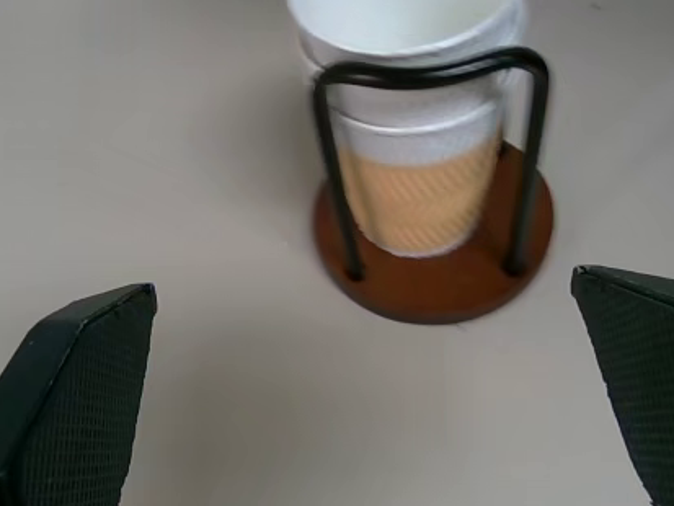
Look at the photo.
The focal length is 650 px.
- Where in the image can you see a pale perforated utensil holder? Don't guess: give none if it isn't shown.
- none
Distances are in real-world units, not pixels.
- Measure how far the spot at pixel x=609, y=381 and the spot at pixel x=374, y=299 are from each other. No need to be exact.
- They're about 165 millimetres apart.
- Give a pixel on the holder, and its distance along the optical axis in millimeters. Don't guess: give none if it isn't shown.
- x=433, y=271, 267 millimetres
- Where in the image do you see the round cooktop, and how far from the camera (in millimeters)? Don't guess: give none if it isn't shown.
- none
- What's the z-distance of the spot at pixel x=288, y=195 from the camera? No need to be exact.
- About 300 millimetres from the camera.
